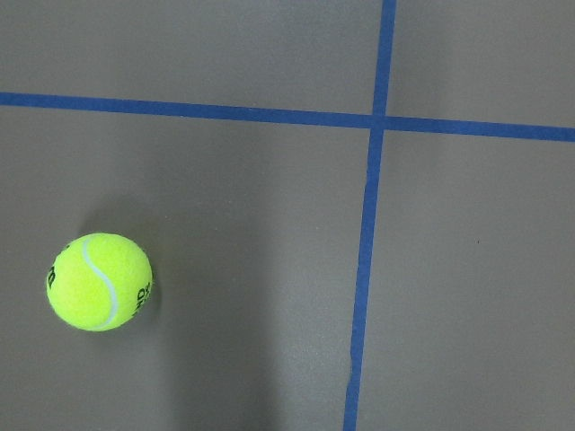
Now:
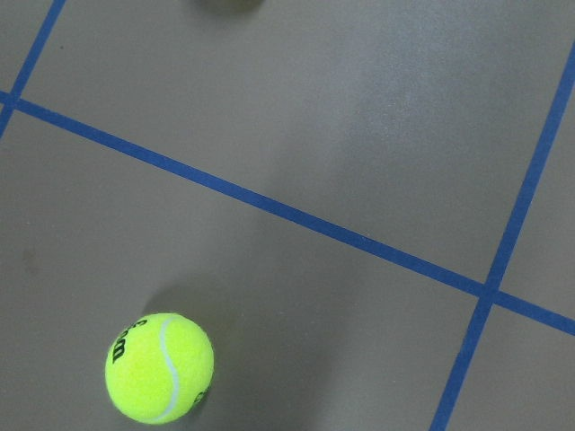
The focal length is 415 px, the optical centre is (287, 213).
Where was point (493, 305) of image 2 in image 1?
[385, 131]
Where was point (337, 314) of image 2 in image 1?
[249, 187]
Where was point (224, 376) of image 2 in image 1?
[169, 275]
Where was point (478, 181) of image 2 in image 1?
[339, 18]
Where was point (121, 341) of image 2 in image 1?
[52, 268]
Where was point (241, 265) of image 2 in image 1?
[148, 173]
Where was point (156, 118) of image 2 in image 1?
[15, 58]
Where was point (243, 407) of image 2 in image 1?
[195, 295]
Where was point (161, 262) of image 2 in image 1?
[75, 195]
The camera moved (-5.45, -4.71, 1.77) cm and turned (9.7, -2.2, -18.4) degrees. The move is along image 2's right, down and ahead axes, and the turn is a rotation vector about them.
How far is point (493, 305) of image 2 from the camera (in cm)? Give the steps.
Match in image 1: (385, 131)
Lens distortion: small
With the camera's turn undone = (385, 131) rotated by (-9.7, 2.2, 18.4) degrees = (410, 238)
Shift in x = 410 - 493 = -83 px
Pixels from centre = 410 - 287 = 123 px
Depth = (focal length * move right - pixels from centre * move ahead) / shift = (415 * (-5.45) - 123 * 1.77) / (-83) = (-2261.75 - 217.71) / (-83) = -2479.46 / (-83) = 29.9 cm
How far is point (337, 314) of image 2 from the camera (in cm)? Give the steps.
Match in image 1: (249, 187)
Lens distortion: small
With the camera's turn undone = (249, 187) rotated by (-9.7, 2.2, 18.4) degrees = (264, 248)
Shift in x = 264 - 337 = -73 px
Pixels from centre = 264 - 287 = -23 px
Depth = (focal length * move right - pixels from centre * move ahead) / shift = (415 * (-5.45) - (-23) * 1.77) / (-73) = (-2261.75 - (-40.71)) / (-73) = -2221.04 / (-73) = 30.4 cm
